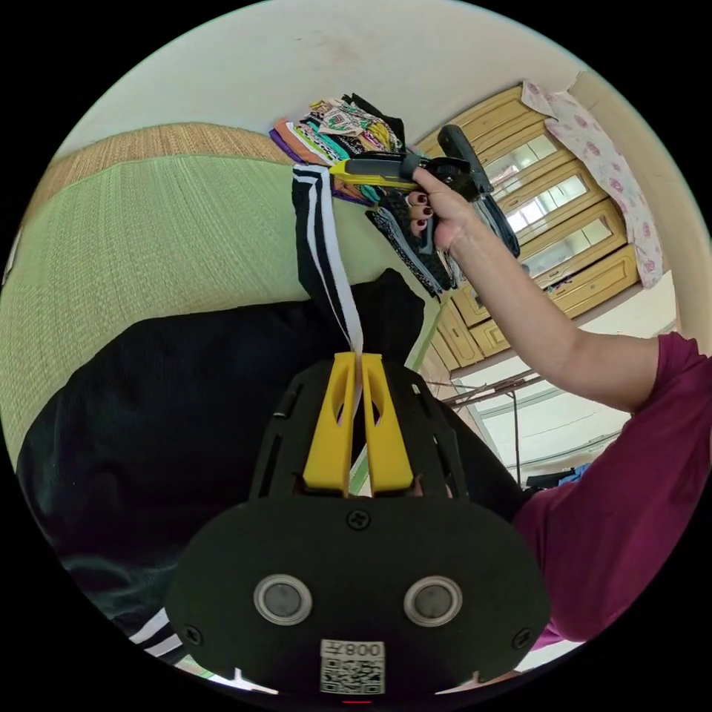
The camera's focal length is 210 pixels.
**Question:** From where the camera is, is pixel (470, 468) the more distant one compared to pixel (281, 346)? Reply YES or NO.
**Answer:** YES

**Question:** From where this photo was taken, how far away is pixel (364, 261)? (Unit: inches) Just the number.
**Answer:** 24.6

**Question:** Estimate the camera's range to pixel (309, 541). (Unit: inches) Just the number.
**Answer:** 1.6

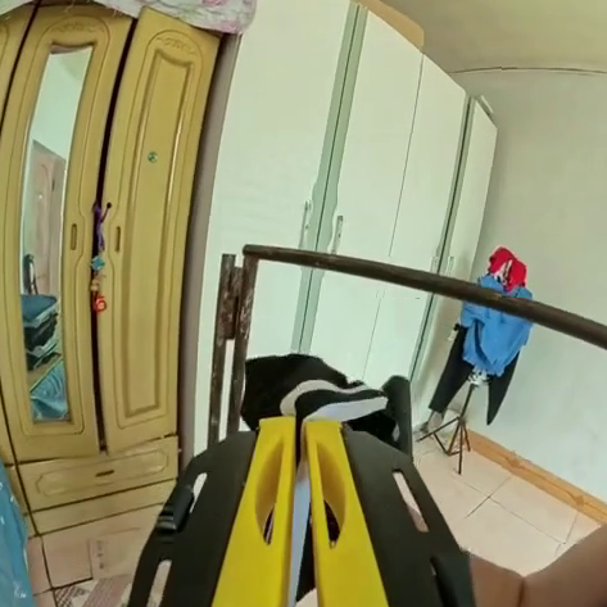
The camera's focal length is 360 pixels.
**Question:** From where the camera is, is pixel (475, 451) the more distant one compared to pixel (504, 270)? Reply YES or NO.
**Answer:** YES

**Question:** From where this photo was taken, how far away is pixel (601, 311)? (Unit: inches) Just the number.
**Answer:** 85.2

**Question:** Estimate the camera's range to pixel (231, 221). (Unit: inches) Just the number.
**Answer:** 60.1

